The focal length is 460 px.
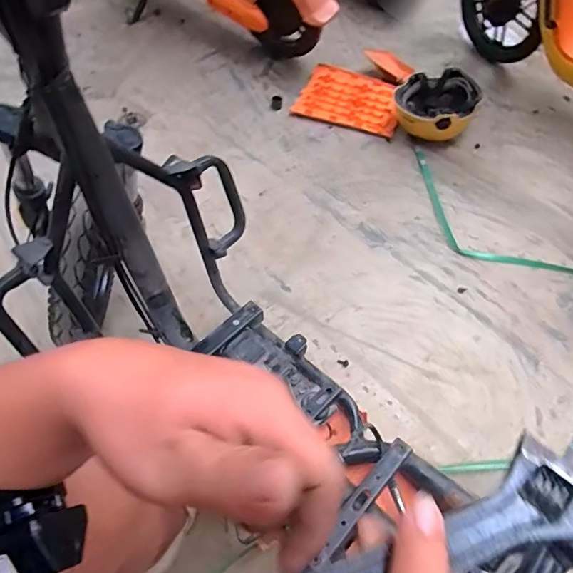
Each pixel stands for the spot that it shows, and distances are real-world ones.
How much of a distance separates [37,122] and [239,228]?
0.987 ft

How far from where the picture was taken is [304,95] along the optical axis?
1.488 m

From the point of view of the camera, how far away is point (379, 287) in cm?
109.3

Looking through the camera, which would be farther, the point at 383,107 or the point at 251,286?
the point at 383,107

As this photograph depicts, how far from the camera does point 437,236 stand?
1196 millimetres

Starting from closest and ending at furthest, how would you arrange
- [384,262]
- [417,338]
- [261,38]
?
[417,338]
[384,262]
[261,38]

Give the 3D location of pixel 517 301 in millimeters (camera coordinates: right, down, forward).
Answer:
(550, 35, 1097)

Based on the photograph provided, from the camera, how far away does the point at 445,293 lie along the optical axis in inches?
43.36

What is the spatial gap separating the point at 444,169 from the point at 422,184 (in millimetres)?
104

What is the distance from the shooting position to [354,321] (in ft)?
3.427

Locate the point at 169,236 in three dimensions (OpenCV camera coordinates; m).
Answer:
(-0.289, -0.123, 1.145)

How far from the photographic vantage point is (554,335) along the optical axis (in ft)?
3.414

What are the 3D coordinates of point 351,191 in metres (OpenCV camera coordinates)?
(0.179, -0.262, 1.269)

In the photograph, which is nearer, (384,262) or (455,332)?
(455,332)

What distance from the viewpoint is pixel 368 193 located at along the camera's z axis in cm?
126.3

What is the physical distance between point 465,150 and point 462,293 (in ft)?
1.698

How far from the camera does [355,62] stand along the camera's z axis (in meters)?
1.552

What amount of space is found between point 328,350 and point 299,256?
0.245 m

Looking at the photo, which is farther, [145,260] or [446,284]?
[446,284]

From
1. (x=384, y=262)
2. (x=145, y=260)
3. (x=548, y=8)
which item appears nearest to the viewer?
(x=145, y=260)

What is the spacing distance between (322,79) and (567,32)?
2.384ft

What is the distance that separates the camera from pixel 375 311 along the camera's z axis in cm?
106.5

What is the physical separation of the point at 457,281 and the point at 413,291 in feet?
0.409
